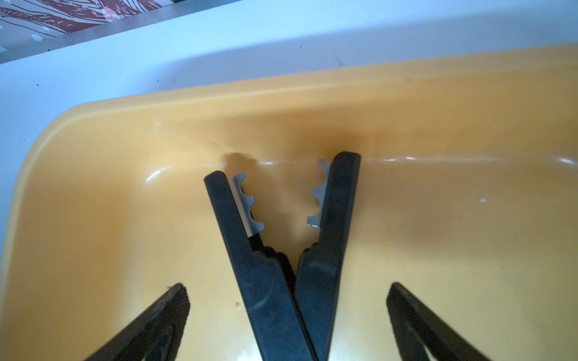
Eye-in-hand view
- Depth of the spot at pixel 150,62 minus depth of the storage box at 131,106?
1. 1.4 inches
2. 3.7 inches
3. 2.3 inches
4. 6.1 inches
- 2
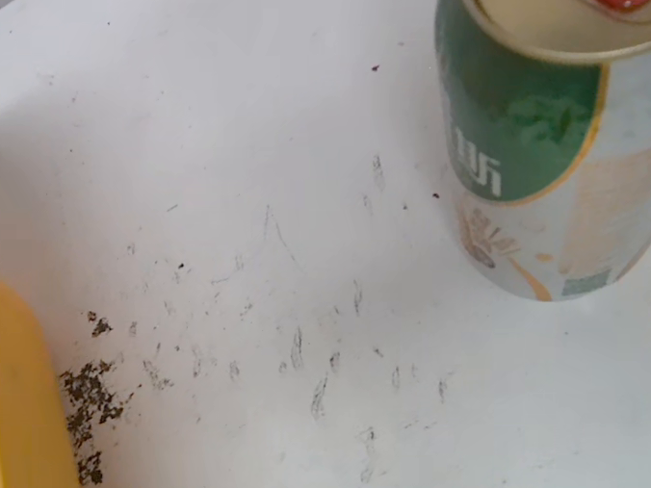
- Depth of the spot at pixel 167,351 minus depth of the drink can at 585,79?
1. 4.9 inches
2. 3.3 inches
- 1
